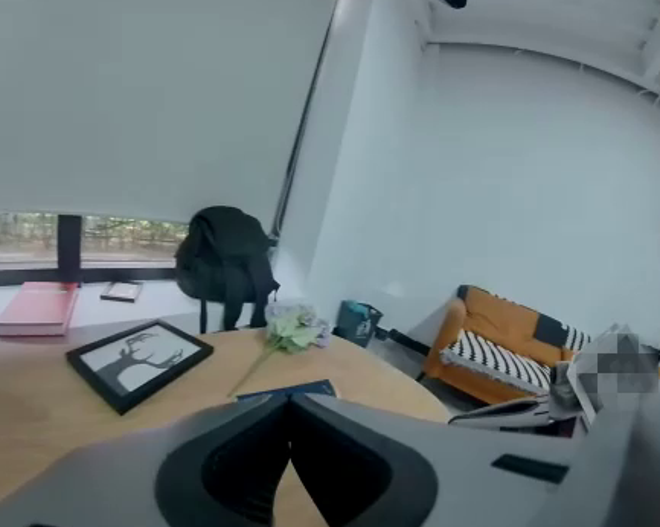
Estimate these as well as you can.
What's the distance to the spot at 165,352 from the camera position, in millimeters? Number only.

299

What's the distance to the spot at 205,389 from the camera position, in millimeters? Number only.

273

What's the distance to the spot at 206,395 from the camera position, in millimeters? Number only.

264

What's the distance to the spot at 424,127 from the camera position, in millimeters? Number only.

1796

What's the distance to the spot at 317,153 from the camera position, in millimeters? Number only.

1092

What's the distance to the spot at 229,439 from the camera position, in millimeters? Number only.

56

